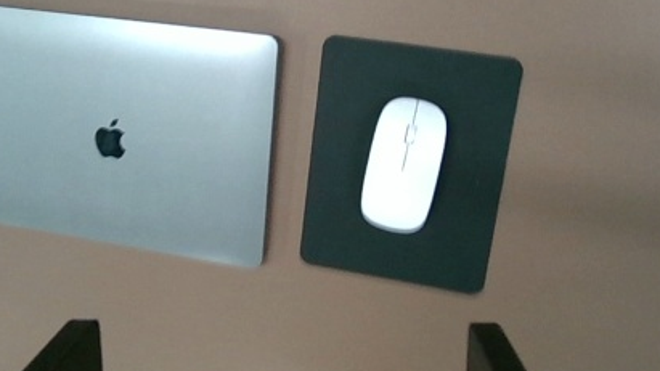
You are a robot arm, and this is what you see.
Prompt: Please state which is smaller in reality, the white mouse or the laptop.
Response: white mouse

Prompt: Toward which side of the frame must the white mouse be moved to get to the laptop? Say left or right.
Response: left

